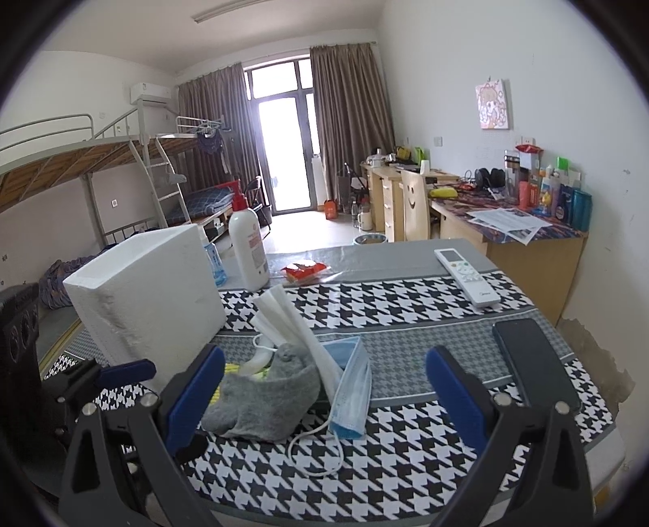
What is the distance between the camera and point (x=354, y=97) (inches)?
118.1in

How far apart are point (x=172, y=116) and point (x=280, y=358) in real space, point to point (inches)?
183.3in

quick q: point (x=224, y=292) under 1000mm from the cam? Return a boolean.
true

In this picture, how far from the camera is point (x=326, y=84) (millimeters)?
2916mm

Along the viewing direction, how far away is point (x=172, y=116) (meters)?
2.961m

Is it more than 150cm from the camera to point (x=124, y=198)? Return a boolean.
true

